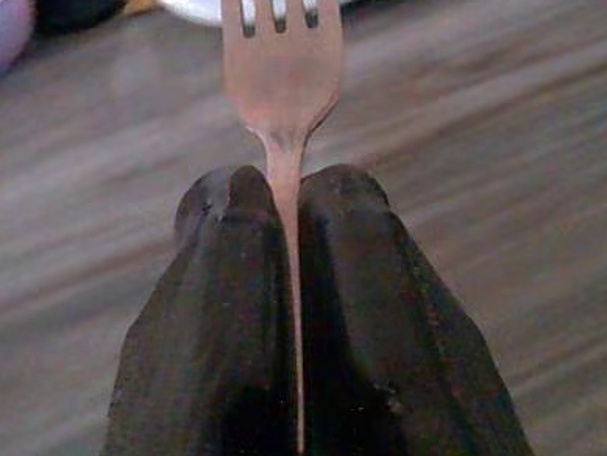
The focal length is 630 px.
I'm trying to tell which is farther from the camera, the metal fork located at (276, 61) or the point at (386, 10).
The point at (386, 10).
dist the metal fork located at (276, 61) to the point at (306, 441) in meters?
0.067 m.
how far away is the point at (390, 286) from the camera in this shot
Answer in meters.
0.069 m.
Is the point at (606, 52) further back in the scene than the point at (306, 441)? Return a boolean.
True
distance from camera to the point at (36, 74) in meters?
0.498 m.
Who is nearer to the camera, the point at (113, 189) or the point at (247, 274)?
The point at (247, 274).
